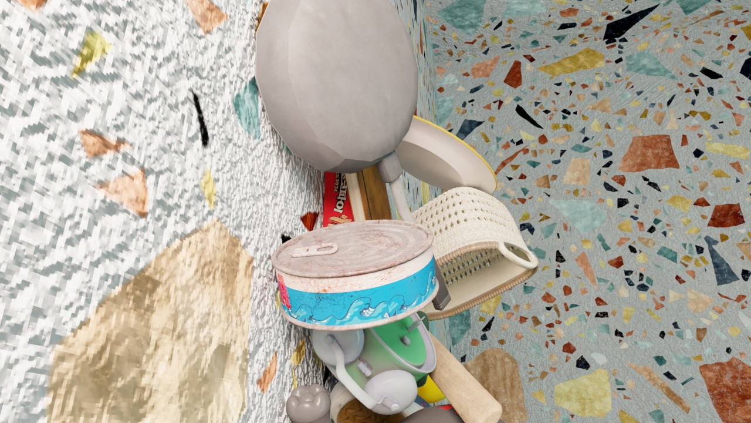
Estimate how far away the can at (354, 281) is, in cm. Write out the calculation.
Edge pixels: (278, 288), (434, 263)
Real span ≈ 12.8 cm
Apparent span = sqrt((434 - 278)^2 + (288 - 263)^2) = 158 px
Focal length ≈ 540 px
Depth = focal length * real span / apparent span = 540 * 12.8 / 158 = 43.7 cm
